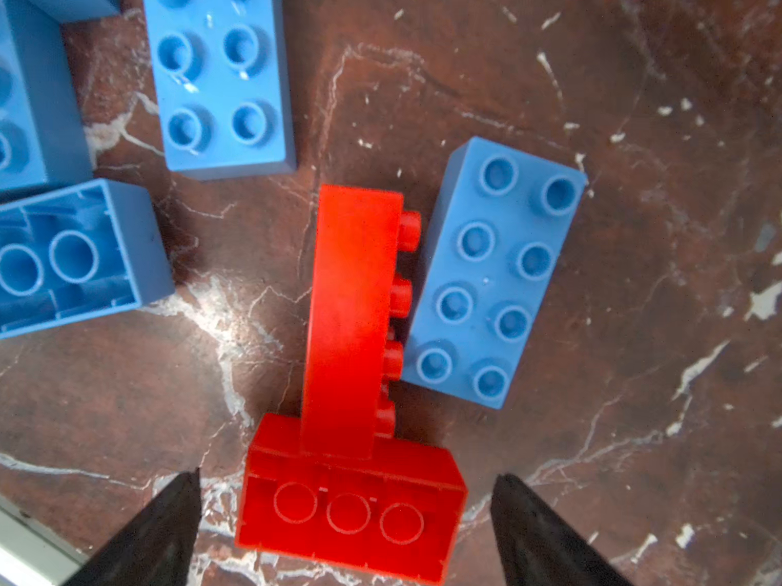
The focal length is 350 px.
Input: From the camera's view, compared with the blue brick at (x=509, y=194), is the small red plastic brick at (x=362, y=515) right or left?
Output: left
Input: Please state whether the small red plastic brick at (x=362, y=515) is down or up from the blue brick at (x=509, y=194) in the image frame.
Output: down
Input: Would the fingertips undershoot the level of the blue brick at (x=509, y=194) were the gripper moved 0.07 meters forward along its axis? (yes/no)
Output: no
